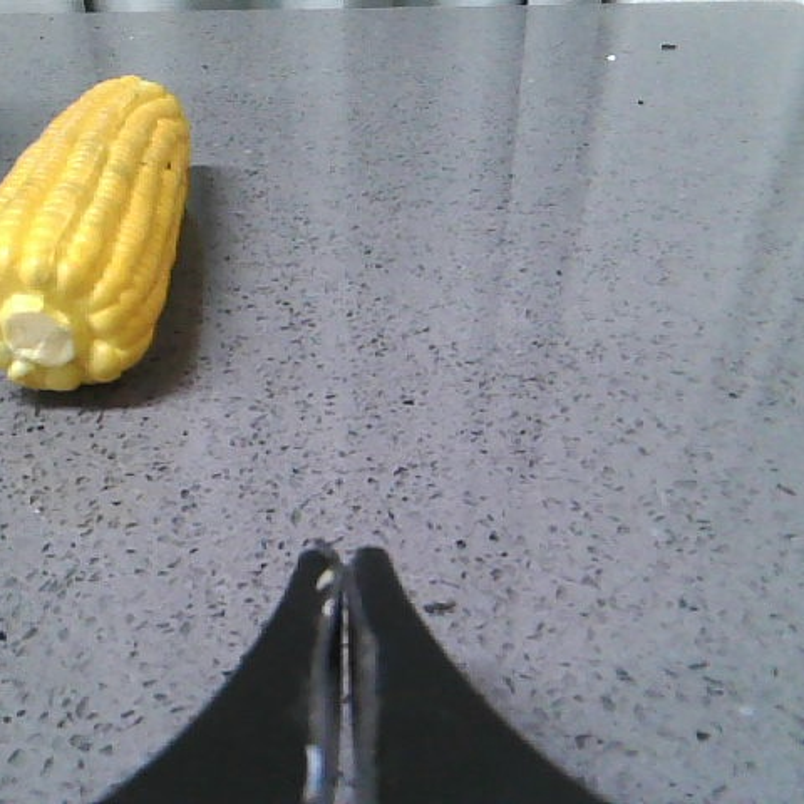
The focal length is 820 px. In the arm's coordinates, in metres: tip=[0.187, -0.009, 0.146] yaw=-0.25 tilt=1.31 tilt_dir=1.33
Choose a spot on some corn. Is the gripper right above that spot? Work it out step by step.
Corn: pixel (76, 226)
Going straight down, the gripper lands at: (354, 759)
Offset right in the image ≈ -0.063 m
Offset up in the image ≈ 0.111 m
Image right, in the arm's axes = (cos(yaw), sin(yaw)) = (cos(-0.25), sin(-0.25)) = (0.969, -0.247)
Image up, in the arm's axes = (-sin(yaw), cos(yaw)) = (0.247, 0.969)
Move = offset right · image right + offset up · image up = -0.063 · (0.969, -0.247) + 0.111 · (0.247, 0.969) = (-0.034, 0.123) m
Target = tip + move = (0.187, -0.009) + (-0.034, 0.123) = (0.153, 0.114) m
Length of the move = √((-0.034)² + 0.123²) = 0.128 m
Lined up (within 0.02 m)? 0.128 ≥ 0.02, so no
